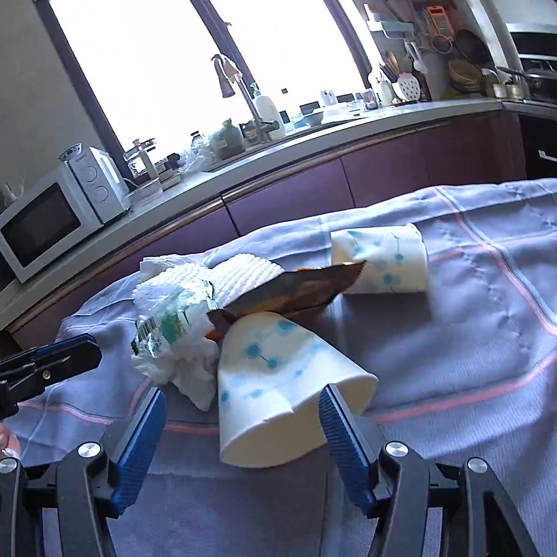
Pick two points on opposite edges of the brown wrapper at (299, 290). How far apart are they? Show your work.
Real size ≈ 10.5 cm
Edges: (209, 317), (359, 273)
Apparent size = √((359 - 209)² + (317 - 273)²) = 156 px
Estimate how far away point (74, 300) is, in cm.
69.9
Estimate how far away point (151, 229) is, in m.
0.678
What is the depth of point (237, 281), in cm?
24.1
